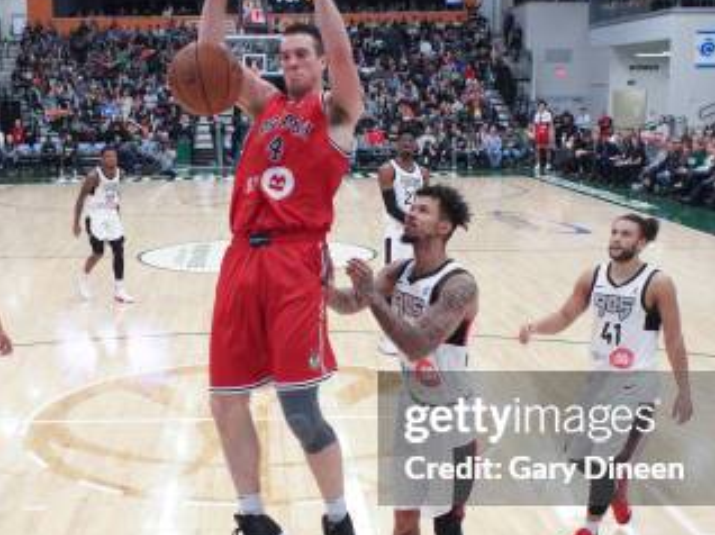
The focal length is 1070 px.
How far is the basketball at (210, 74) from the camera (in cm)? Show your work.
Edge pixels: (167, 79), (243, 79)
Actual span ~ 24.2 cm
Apparent span = 243 - 167 = 76 px
Distance from the camera = focal length * actual span / apparent span = 1070 * 24.2 / 76 = 340.7 cm
